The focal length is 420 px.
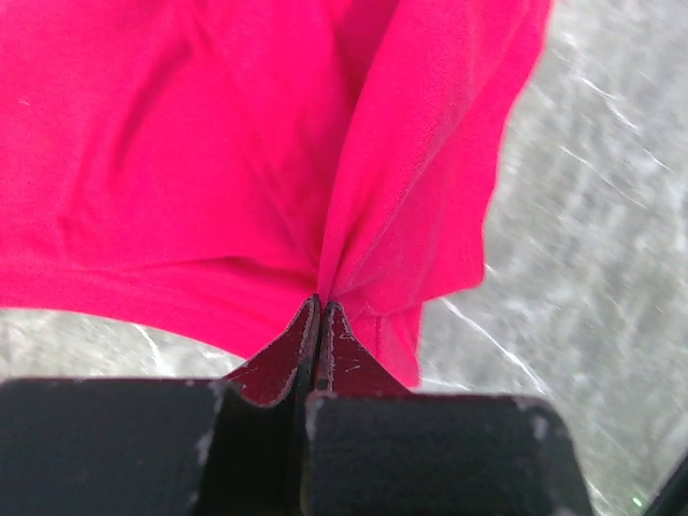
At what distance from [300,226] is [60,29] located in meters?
0.136

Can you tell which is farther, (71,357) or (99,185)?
(71,357)

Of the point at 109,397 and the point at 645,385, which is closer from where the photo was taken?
the point at 109,397

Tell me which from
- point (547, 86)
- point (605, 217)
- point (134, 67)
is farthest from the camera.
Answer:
point (605, 217)

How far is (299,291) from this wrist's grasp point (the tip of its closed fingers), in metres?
0.068

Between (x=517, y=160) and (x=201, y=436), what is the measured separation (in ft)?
0.733

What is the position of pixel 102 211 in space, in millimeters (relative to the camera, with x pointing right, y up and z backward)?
(-115, 24, -199)

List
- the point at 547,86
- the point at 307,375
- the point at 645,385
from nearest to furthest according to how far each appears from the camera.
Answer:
1. the point at 307,375
2. the point at 547,86
3. the point at 645,385

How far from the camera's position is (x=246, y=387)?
0.075 m

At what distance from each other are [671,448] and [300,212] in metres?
0.295

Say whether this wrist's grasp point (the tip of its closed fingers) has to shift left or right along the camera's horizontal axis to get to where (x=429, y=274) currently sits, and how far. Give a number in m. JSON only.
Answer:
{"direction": "right", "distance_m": 0.051}

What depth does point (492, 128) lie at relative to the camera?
0.670 feet

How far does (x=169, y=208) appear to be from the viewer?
0.669ft

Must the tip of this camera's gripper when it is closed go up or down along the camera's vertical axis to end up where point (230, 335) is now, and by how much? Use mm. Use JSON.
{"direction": "down", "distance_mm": 22}

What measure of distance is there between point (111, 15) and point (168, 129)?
0.171 feet

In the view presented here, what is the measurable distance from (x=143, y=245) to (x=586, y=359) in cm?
26.2

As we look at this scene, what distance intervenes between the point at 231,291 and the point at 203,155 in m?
0.068

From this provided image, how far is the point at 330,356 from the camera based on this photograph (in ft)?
0.306

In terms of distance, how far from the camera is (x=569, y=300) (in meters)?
0.244

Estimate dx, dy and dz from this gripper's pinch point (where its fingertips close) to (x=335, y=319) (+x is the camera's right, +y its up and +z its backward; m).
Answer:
(0.004, 0.001, 0.028)

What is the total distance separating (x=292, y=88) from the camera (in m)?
0.194

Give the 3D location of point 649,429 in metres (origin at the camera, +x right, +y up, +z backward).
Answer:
(0.203, -0.111, -0.275)

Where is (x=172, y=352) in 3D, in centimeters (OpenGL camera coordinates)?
(-9.5, -5.1, -23.4)

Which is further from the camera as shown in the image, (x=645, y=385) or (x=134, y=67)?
(x=645, y=385)

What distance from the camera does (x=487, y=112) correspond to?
200 millimetres

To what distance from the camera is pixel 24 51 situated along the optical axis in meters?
0.184

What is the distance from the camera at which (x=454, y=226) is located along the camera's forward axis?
8.41 inches
